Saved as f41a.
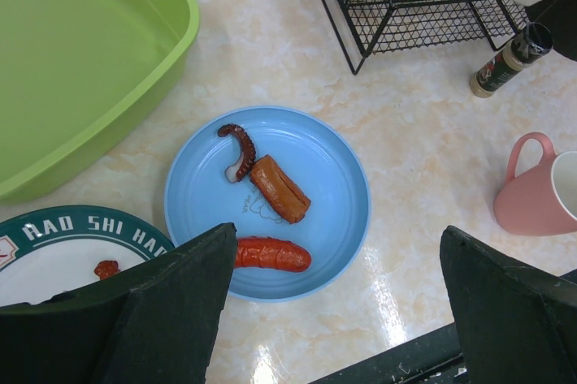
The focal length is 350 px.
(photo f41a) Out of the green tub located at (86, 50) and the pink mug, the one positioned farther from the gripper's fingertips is the green tub.
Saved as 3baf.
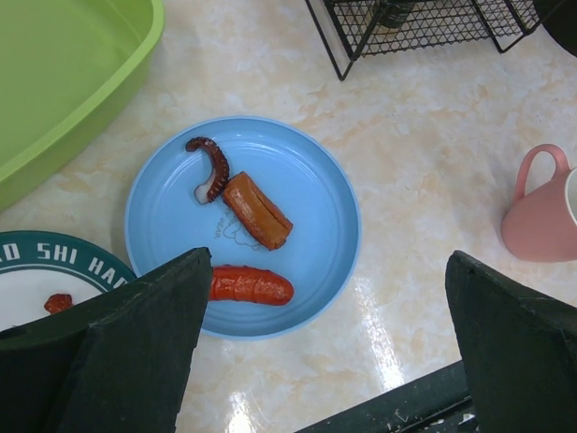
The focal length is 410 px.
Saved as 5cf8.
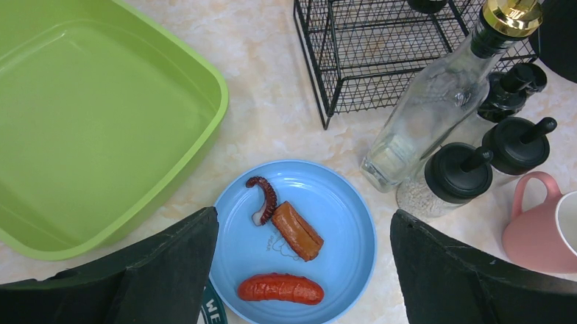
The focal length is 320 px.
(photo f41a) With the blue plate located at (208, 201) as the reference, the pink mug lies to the right in the picture.
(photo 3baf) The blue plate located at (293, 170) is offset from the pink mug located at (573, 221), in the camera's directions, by 9.5 inches left, 1.9 inches up and 2.0 inches forward.
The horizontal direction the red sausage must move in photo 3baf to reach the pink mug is right.
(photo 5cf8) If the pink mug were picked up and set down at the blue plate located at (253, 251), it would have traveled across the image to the left.
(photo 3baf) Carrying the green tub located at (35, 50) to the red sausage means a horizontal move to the right in the frame.
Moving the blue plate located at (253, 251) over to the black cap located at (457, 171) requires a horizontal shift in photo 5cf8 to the right.
